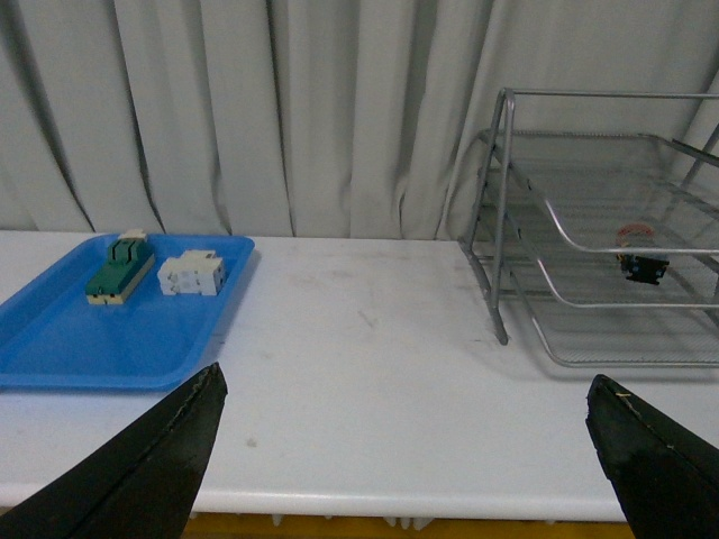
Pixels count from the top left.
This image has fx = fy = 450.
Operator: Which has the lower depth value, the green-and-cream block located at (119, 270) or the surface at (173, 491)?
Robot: The surface at (173, 491) is the nearer one.
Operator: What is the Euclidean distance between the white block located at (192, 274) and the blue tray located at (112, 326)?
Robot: 11.3 cm or so.
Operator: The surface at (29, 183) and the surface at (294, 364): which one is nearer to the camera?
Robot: Pretty sure it's the surface at (294, 364).
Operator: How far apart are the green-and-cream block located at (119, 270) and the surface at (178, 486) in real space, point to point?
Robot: It comes to 59.6 cm.
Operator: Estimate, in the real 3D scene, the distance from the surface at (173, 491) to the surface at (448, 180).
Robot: Around 66.5 cm.
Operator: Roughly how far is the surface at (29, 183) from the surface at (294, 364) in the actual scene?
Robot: Roughly 55.4 cm in a straight line.
